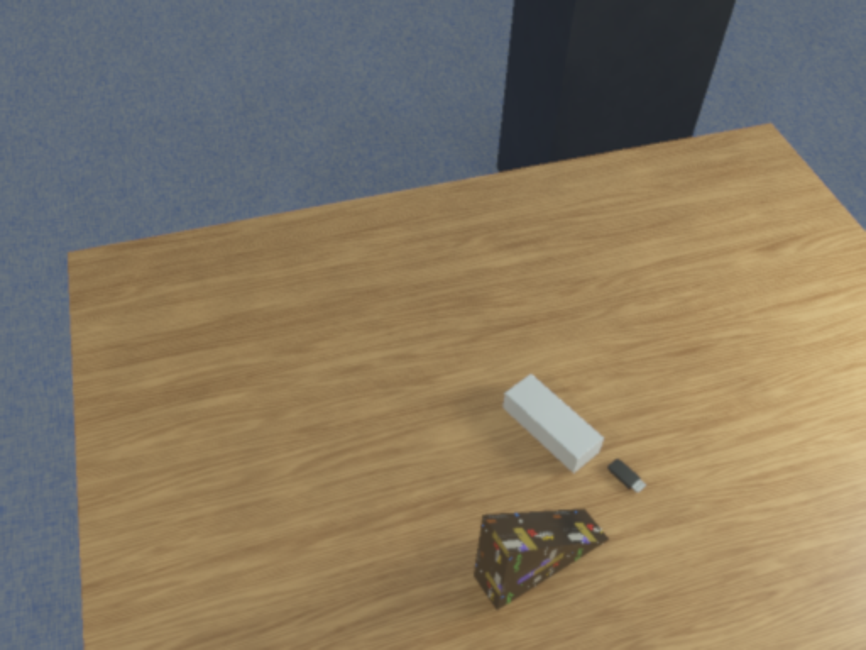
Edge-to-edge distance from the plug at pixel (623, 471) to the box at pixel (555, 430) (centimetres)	2.0
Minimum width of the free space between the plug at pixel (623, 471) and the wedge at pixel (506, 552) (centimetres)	5.4
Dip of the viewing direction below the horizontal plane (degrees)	51
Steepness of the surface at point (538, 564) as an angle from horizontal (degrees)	90
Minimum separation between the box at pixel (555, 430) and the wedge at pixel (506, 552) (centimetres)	4.4
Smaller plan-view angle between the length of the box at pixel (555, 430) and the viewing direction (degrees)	42
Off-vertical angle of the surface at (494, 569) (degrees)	0
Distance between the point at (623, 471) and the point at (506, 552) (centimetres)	24.8
